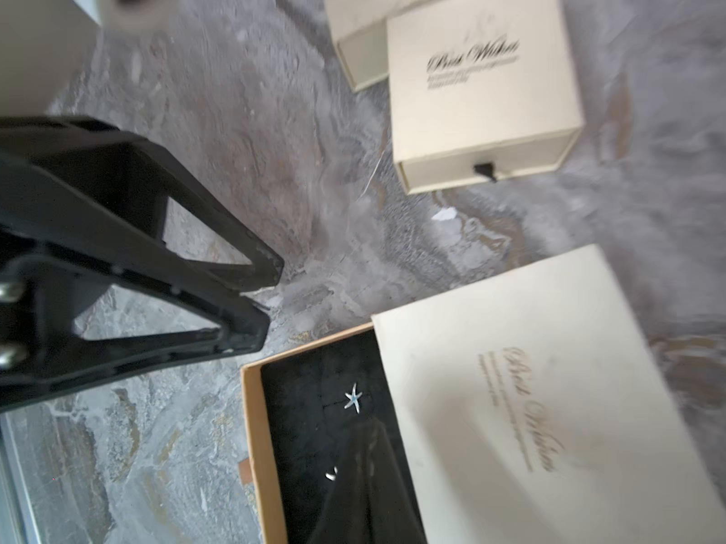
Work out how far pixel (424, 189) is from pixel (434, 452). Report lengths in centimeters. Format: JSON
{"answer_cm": 12.1}
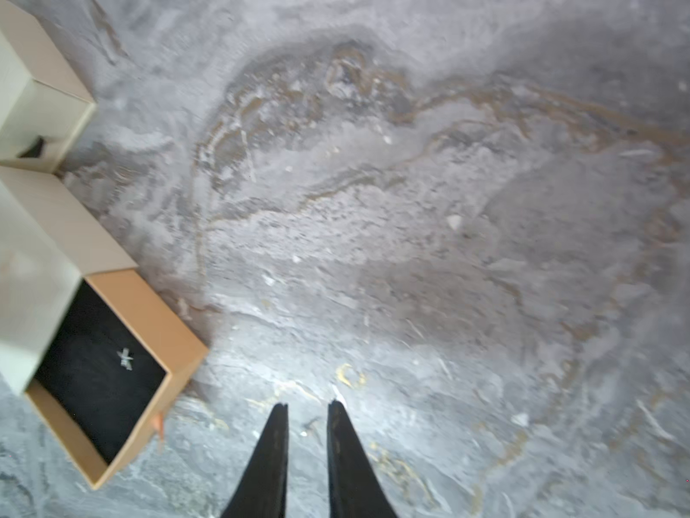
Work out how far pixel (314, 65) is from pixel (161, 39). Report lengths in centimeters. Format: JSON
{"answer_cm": 10.0}
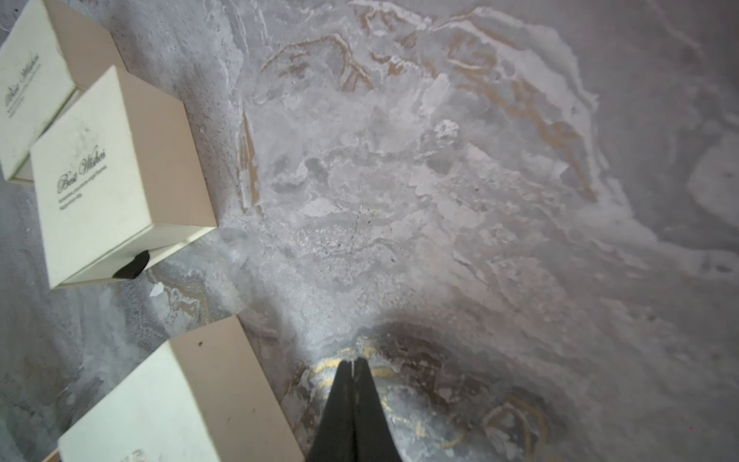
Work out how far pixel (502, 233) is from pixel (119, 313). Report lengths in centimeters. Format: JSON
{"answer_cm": 22.9}
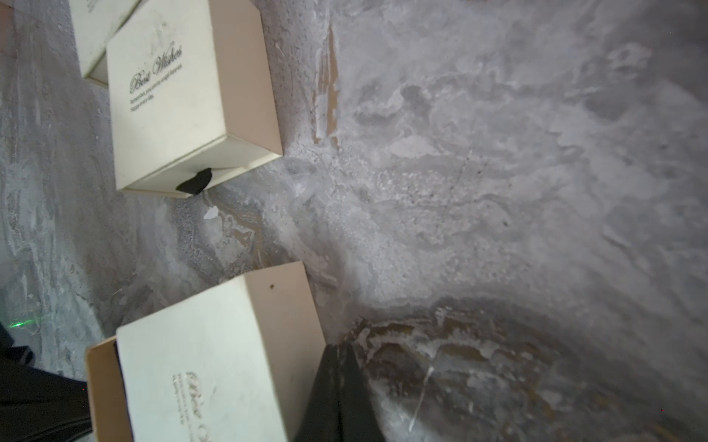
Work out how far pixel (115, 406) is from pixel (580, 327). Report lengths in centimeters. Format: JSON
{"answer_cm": 20.7}
